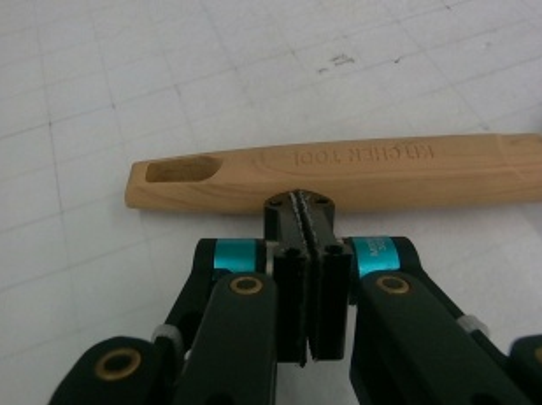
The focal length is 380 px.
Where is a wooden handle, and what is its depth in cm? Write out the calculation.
Pixel: (381, 174)
Endpoints: (346, 140), (350, 209)
Span in the image = sqrt((350 - 346)^2 + (209 - 140)^2) = 69 px
Real span: about 2.0 cm
Depth = focal length * real span / span in the image = 380 * 2.0 / 69 = 11.0 cm
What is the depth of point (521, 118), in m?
0.130
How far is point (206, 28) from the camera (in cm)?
16.0
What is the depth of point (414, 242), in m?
0.110
